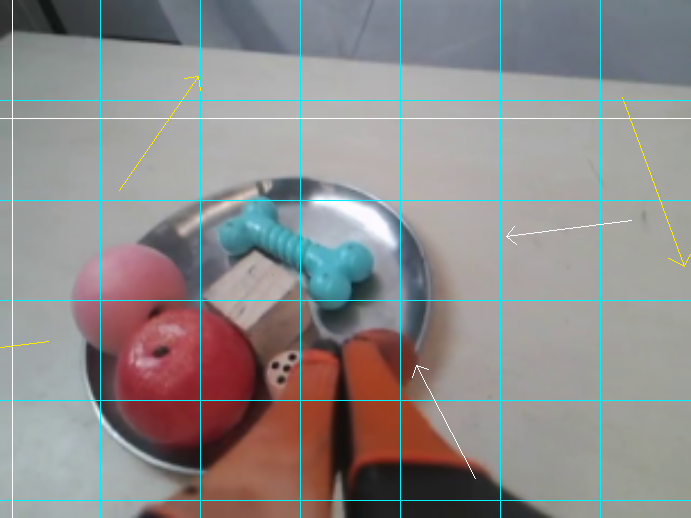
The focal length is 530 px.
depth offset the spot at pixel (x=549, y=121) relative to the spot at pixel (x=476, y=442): 0.190 metres
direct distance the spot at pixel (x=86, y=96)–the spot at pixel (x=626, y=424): 0.717 metres
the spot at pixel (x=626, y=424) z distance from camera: 0.305 metres
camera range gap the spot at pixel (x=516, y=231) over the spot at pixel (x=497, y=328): 0.056 metres
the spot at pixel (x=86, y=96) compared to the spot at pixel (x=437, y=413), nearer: the spot at pixel (x=437, y=413)
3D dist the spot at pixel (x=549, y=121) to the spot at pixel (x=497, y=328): 0.238 metres
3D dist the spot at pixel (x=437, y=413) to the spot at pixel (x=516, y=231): 0.164 metres
